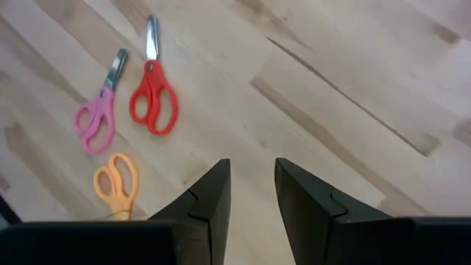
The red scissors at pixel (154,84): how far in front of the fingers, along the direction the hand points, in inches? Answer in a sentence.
To be level with the red scissors at pixel (154,84), the gripper must still advance 6.0 inches.
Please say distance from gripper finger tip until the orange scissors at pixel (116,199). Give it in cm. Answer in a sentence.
Measured at the fingertips, my distance to the orange scissors at pixel (116,199) is 21.8 centimetres.
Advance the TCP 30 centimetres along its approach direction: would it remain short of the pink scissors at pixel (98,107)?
no
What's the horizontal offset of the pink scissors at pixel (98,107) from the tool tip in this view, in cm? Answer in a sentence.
In the left-right direction, the pink scissors at pixel (98,107) is displaced from the claw by 16.3 centimetres to the left.
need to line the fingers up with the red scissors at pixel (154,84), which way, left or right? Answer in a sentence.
For alignment with the red scissors at pixel (154,84), the direction of travel is left.
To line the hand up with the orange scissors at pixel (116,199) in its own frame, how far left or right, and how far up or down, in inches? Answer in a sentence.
To center the orange scissors at pixel (116,199) on the tool axis, the gripper moves 5.6 inches to the left and 4.3 inches down.
